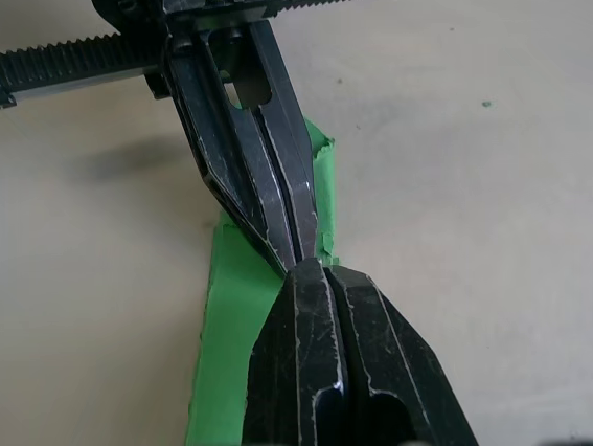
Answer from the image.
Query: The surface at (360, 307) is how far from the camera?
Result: 7.2 cm
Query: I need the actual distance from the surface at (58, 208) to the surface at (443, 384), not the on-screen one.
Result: 12.5 cm
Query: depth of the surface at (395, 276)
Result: 12.7 cm
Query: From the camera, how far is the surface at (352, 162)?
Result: 14.8 cm
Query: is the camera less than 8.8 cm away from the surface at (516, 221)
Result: no
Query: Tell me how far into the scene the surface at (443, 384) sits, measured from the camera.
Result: 6.1 cm
